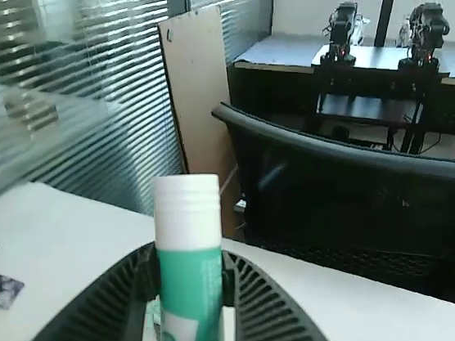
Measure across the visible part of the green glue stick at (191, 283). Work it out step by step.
Actual size ≈ 2.1 cm
Edge pixels: (161, 285), (222, 282)
Size in pixels = sqrt((222 - 161)^2 + (285 - 282)^2) = 61 px
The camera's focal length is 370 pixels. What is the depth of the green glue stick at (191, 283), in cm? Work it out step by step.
Distance = focal length * actual size / size in pixels = 370 * 2.1 / 61 = 12.7 cm
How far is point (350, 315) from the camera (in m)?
0.494
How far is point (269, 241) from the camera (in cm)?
81.8
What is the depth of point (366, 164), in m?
0.496
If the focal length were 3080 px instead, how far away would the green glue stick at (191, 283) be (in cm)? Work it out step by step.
Distance = focal length * actual size / size in pixels = 3080 * 2.1 / 61 = 106.0 cm
